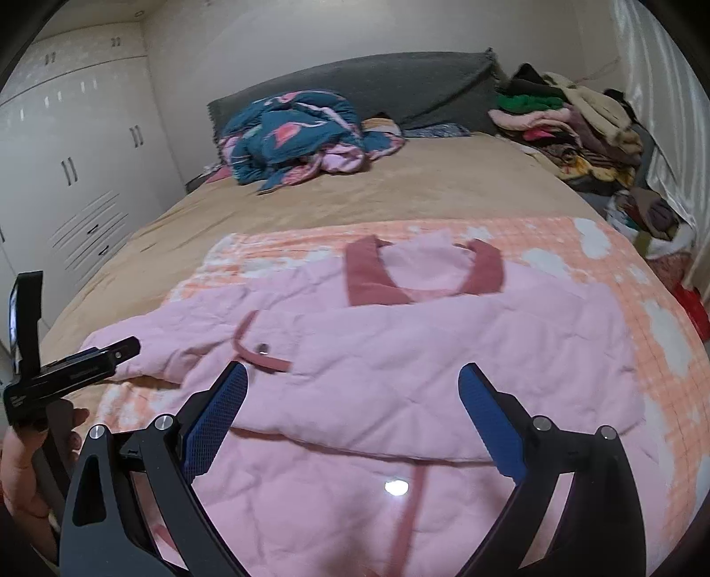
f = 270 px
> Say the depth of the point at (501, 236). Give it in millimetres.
Approx. 463 millimetres
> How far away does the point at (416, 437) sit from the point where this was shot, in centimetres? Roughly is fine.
Approx. 17 centimetres
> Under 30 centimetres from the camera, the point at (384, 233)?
No
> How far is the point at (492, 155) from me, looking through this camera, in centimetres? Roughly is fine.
Approx. 95 centimetres
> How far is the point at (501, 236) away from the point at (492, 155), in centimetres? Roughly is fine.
Approx. 74 centimetres
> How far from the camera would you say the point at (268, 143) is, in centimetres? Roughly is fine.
Approx. 96 centimetres
